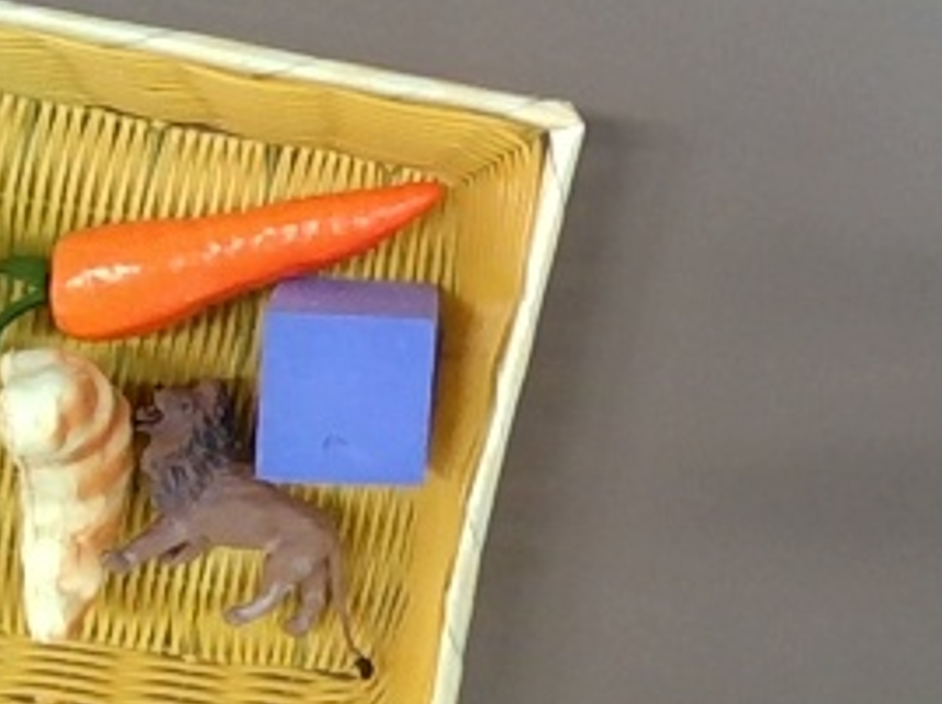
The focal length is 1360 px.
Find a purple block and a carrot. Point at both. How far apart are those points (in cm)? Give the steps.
Purple block: at (348, 362), depth ≈ 47.3 cm
Carrot: at (113, 278), depth ≈ 48.2 cm
Offset in the image plane ≈ 9.1 cm
Depth offset = 48.2 - 47.3 = 0.9 cm
Total distance = sqrt(offset in the image plane^2 + depth offset^2) = sqrt(9.1^2 + 0.9^2) = 9.1 cm
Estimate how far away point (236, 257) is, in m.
0.490
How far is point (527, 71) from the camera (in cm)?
51.7
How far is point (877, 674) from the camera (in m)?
0.604
